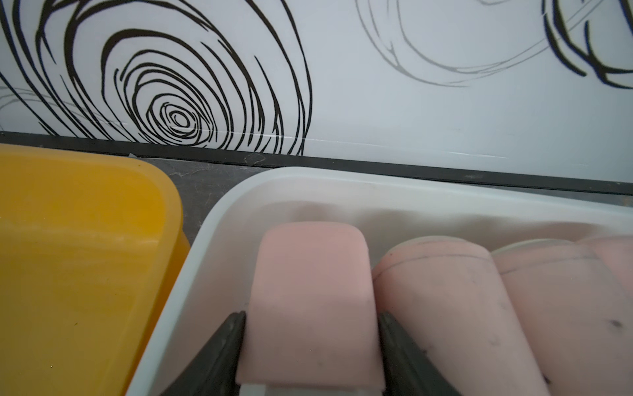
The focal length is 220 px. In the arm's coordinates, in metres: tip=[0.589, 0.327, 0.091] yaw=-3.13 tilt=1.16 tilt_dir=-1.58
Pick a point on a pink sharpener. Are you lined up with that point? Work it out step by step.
Pink sharpener: pixel (309, 267)
Where the gripper would land if lowered vertically: (311, 323)
Error right in the image ≈ -0.002 m
Error up in the image ≈ 0.014 m
Image right, in the arm's axes = (cos(yaw), sin(yaw)) = (cos(-3.13), sin(-3.13)) = (-1.000, -0.012)
Image up, in the arm's axes = (-sin(yaw), cos(yaw)) = (0.012, -1.000)
Move = error right · image right + error up · image up = -0.002 · (-1.000, -0.012) + 0.014 · (0.012, -1.000) = (0.002, -0.014) m
Target = tip + move = (0.589, 0.327) + (0.002, -0.014) = (0.591, 0.313) m
Distance to move = √(0.002² + (-0.014)²) = 0.014 m
Lined up (within 0.02 m)? 0.014 < 0.02, so yes
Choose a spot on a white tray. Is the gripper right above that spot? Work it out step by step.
White tray: pixel (212, 240)
Where the gripper would land if lowered vertically: (311, 323)
Error right in the image ≈ -0.051 m
Error up in the image ≈ 0.035 m
Image right, in the arm's axes = (cos(yaw), sin(yaw)) = (cos(-3.13), sin(-3.13)) = (-1.000, -0.012)
Image up, in the arm's axes = (-sin(yaw), cos(yaw)) = (0.012, -1.000)
Move = error right · image right + error up · image up = -0.051 · (-1.000, -0.012) + 0.035 · (0.012, -1.000) = (0.051, -0.034) m
Target = tip + move = (0.589, 0.327) + (0.051, -0.034) = (0.640, 0.293) m
Distance to move = √(0.051² + (-0.034)²) = 0.061 m
Lined up (within 0.02 m)? 0.061 ≥ 0.02, so no
